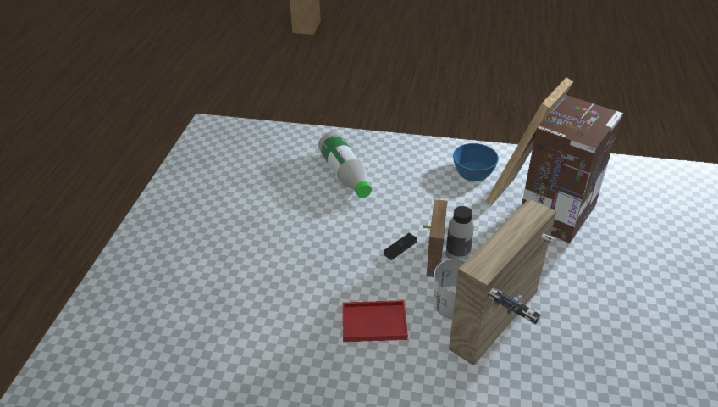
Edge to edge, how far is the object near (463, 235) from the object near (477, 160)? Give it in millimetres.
170
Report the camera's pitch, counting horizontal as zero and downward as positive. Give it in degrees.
41
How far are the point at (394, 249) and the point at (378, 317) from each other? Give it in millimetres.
144
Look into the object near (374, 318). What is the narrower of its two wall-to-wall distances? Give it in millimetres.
63
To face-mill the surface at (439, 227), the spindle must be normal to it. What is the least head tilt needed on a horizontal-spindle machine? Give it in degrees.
89
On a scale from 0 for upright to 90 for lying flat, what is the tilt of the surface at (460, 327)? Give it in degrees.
0
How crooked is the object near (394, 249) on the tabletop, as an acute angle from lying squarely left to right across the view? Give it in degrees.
43
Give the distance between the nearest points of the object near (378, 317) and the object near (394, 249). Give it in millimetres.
98
